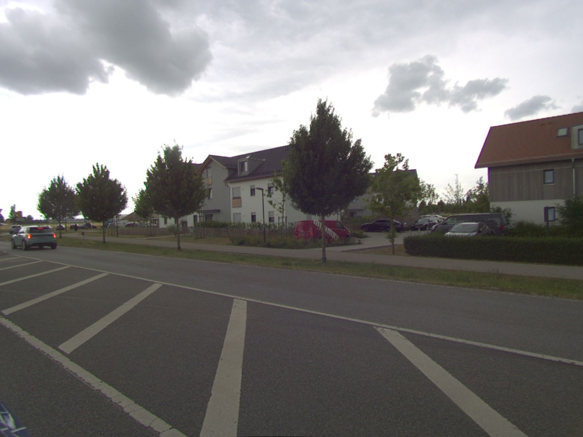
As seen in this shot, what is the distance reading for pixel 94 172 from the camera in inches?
1228

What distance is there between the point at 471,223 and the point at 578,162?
8.85m

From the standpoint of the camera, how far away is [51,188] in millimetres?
38769

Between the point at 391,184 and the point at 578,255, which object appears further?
the point at 391,184

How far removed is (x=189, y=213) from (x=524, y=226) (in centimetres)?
2461

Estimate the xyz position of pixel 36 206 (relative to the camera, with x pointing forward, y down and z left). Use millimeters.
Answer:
(38678, -1303, 27894)

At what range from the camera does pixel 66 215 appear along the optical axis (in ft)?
128

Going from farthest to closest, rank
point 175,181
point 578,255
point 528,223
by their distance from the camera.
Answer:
point 528,223
point 175,181
point 578,255

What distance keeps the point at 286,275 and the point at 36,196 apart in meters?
40.0

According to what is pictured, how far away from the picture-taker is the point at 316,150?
1566cm

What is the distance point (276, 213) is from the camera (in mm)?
37391

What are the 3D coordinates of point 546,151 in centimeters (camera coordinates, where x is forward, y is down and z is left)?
(2905, -507, -1976)

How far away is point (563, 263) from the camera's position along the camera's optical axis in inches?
609

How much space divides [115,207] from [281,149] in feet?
64.2

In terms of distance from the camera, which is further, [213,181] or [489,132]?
[213,181]

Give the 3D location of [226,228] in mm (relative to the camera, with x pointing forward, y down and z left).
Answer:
(36687, 943, 6695)

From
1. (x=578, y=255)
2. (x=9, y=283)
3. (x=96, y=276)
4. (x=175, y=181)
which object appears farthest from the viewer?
(x=175, y=181)

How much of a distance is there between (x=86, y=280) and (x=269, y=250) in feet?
50.3

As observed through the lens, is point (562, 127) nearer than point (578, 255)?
No

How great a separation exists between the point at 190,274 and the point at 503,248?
13867 mm

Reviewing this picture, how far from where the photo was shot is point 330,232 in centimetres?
2733

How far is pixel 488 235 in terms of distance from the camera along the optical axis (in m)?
17.3

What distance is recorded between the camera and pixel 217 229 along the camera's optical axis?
1477 inches
